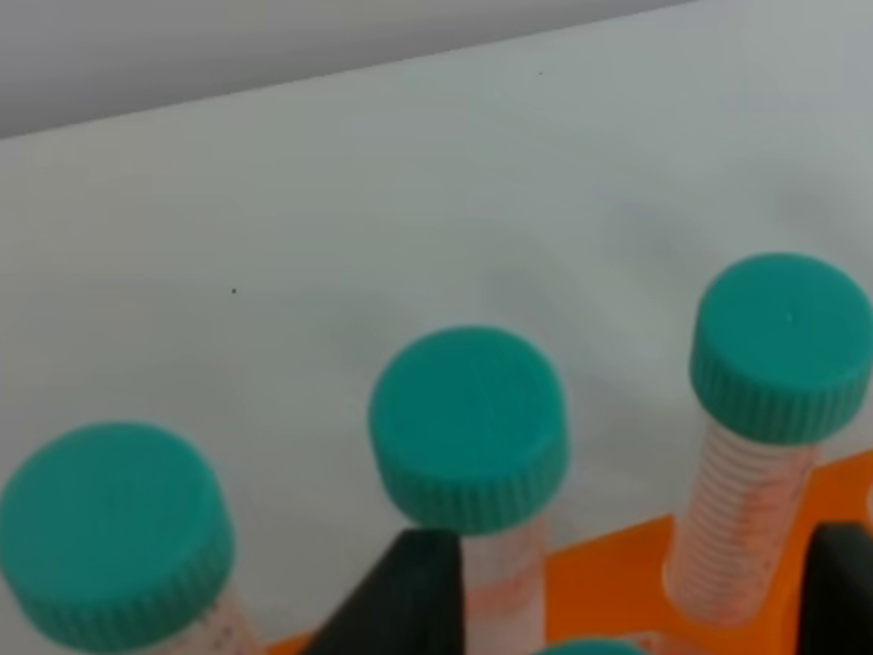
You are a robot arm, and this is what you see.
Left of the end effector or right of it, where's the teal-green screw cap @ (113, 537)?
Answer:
left
